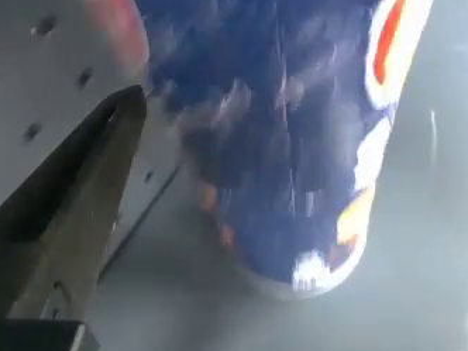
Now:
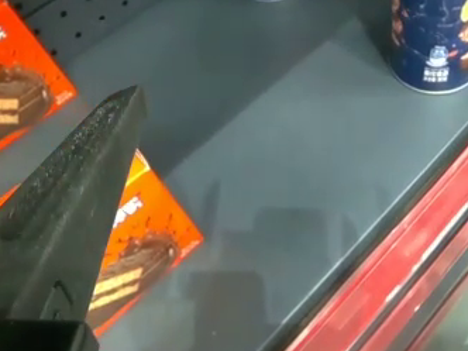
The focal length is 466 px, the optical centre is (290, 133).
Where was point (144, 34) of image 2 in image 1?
out of view
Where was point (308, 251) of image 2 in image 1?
out of view
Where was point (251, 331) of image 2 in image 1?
out of view
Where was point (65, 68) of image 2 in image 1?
out of view
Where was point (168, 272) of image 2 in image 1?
out of view
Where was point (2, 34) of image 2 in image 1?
out of view
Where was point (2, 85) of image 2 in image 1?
out of view
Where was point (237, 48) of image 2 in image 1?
out of view
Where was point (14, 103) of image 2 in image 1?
out of view
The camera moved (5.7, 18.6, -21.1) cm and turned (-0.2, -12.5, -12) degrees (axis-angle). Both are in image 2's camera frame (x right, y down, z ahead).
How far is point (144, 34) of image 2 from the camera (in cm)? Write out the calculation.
Same point in image 1: out of view, so can't triangulate
Estimated depth ≈ 40.7 cm
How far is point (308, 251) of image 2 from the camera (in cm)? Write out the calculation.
Same point in image 1: out of view, so can't triangulate
Estimated depth ≈ 28.4 cm
